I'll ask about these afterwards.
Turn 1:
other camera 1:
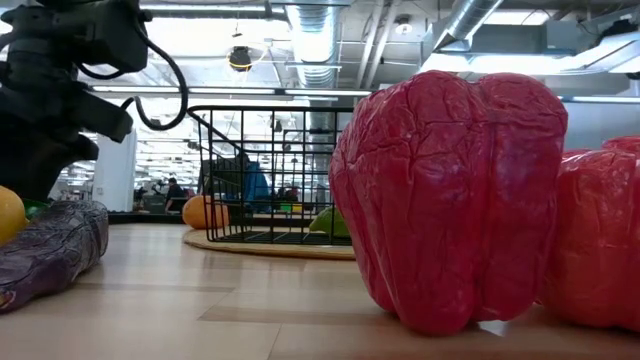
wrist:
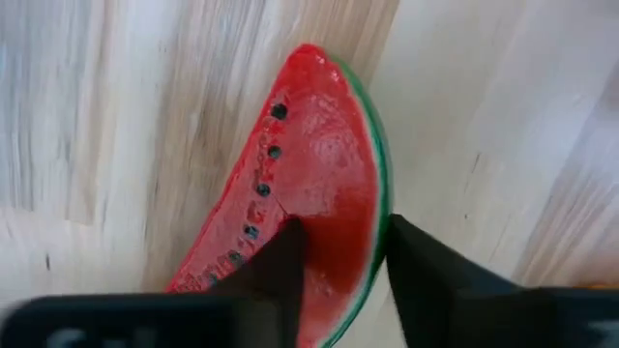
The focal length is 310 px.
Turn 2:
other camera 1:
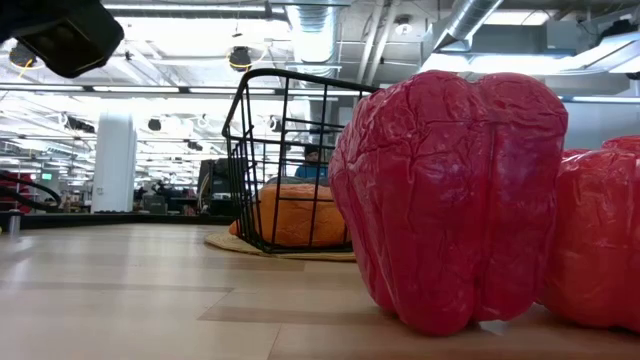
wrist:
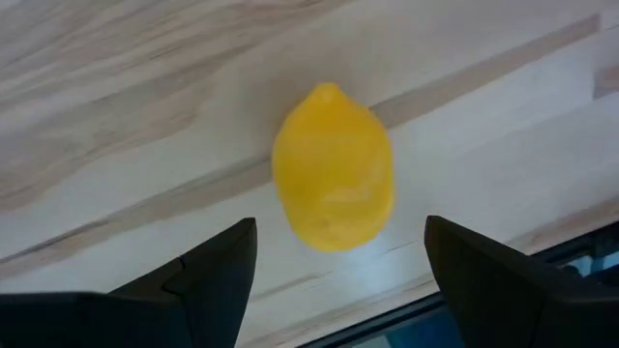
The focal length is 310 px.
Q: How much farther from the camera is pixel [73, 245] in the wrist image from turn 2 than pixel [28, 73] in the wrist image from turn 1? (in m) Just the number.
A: 0.044
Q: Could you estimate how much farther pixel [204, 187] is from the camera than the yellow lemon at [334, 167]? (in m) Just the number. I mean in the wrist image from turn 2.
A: 0.041
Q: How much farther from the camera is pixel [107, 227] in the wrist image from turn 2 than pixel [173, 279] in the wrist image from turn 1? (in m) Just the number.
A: 0.021
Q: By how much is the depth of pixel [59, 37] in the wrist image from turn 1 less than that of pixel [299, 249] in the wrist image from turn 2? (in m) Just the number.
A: 0.071
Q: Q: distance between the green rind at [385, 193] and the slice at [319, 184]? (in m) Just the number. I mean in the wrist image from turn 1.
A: 0.020
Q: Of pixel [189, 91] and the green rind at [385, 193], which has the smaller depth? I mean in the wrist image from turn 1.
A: green rind at [385, 193]
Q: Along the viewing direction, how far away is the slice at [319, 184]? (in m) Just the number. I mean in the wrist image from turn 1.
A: 0.096
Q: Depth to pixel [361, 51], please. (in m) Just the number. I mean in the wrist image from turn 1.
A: 0.113
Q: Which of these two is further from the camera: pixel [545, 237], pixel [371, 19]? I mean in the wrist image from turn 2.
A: pixel [545, 237]
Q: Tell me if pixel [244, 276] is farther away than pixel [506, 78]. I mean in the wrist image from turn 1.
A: No.
